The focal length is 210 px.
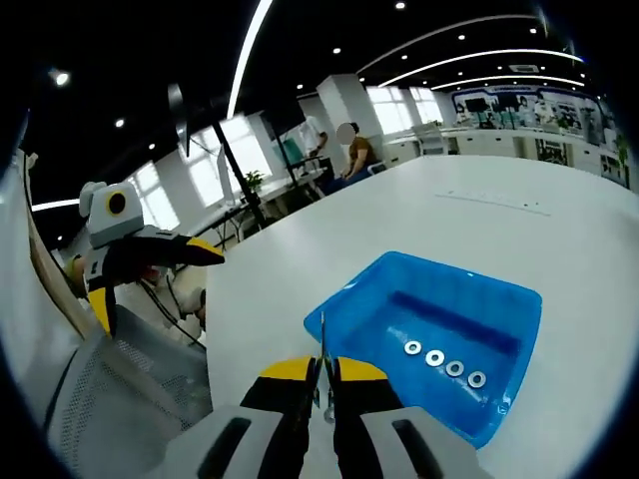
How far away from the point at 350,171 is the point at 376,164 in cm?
28.7

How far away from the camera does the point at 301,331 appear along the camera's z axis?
23.8cm

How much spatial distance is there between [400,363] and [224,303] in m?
0.33

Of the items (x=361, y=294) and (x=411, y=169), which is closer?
(x=361, y=294)

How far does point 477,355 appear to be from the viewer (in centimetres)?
12.5

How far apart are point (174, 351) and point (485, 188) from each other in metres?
0.69

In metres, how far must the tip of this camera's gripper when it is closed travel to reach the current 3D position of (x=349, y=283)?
0.08

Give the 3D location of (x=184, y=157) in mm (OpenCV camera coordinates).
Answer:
(-2606, -1843, 3036)

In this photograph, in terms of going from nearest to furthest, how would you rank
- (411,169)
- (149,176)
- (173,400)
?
(173,400) < (411,169) < (149,176)

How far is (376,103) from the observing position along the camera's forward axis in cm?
399.7

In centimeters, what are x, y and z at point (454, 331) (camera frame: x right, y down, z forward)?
(12.0, 7.0, 15.5)

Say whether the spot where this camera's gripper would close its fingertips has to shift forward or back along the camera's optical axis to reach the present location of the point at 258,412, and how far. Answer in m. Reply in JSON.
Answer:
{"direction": "back", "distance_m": 0.074}

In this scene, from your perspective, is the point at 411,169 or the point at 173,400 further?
the point at 411,169

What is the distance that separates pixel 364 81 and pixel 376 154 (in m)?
3.36

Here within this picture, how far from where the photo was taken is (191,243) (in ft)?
0.61

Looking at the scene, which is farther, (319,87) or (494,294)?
(319,87)

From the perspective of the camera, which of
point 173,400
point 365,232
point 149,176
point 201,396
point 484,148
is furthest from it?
point 149,176

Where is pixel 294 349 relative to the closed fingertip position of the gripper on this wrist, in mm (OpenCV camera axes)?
(-36, 44, 91)

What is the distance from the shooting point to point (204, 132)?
3080 millimetres

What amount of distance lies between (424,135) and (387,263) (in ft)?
9.40

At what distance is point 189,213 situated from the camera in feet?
11.11

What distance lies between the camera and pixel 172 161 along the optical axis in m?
2.94

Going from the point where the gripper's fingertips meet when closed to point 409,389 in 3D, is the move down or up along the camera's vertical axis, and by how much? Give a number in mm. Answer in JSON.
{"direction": "down", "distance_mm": 44}

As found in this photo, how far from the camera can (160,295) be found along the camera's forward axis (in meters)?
0.69

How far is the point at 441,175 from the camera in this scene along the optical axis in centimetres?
57.6

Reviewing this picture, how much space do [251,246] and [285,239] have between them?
125mm

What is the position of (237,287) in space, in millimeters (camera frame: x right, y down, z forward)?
(-172, 67, 399)
